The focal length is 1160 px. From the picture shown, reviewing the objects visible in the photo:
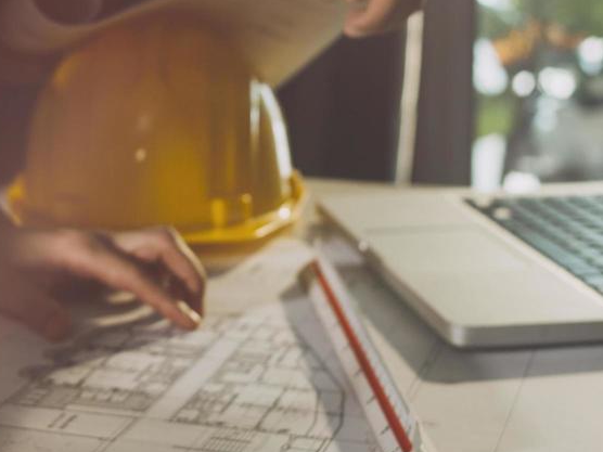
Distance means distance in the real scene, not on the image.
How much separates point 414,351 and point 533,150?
164cm

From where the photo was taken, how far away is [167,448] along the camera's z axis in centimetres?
59

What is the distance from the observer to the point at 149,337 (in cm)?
75

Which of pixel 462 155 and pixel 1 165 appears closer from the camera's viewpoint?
pixel 1 165

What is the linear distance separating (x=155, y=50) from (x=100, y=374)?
0.95 ft

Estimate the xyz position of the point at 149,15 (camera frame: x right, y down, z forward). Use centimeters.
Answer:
(-12, -16, 87)

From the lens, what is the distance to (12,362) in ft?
2.32

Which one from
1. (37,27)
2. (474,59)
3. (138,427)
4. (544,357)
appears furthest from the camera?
(474,59)

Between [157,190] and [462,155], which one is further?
[462,155]

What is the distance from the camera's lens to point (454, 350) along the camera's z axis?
2.42ft

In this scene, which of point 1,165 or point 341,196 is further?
point 1,165

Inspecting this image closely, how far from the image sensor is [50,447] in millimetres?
591

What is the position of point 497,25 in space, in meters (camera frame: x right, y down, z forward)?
(0.35, -0.37, 2.15)

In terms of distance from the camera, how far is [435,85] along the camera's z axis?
1887 mm

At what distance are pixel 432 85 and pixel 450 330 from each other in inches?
47.4

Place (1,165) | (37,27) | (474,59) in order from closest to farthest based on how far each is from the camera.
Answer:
(37,27) → (1,165) → (474,59)

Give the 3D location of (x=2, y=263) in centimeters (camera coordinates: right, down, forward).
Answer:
(-21, 3, 79)

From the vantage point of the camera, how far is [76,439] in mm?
600

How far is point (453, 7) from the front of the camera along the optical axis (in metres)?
1.84

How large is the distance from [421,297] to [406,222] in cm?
17

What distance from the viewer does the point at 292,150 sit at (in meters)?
1.63

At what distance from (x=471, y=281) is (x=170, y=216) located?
235 millimetres

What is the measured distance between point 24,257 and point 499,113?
5.18ft
